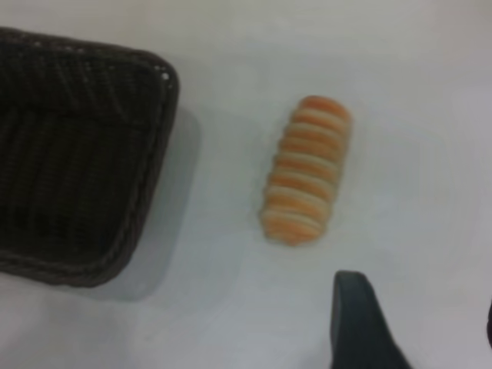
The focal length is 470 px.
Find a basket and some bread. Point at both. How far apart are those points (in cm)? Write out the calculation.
Basket: at (88, 108), depth ≈ 46.7 cm
Bread: at (303, 182), depth ≈ 40.9 cm
Offset in the image plane ≈ 21.9 cm
Depth offset = 46.7 - 40.9 = 5.8 cm
Total distance = sqrt(offset in the image plane^2 + depth offset^2) = sqrt(21.9^2 + 5.8^2) = 22.7 cm
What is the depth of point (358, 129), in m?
0.468
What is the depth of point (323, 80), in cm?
49.2
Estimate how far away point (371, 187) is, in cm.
44.5
